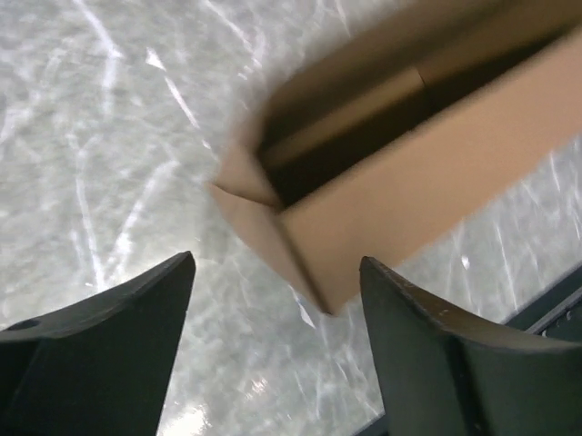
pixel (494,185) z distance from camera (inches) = 7.8
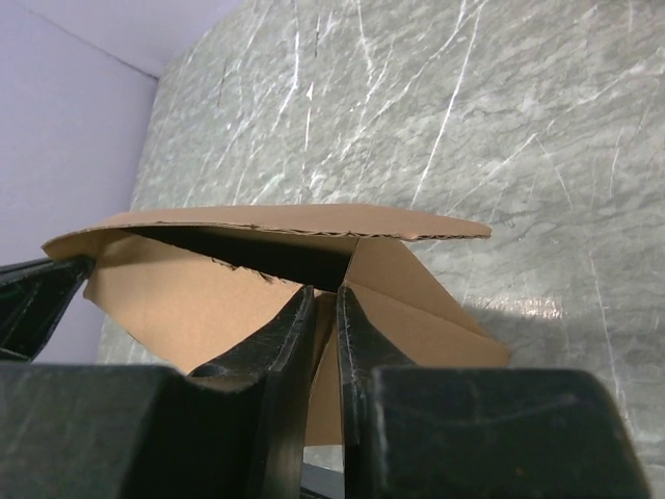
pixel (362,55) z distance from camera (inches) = 18.5
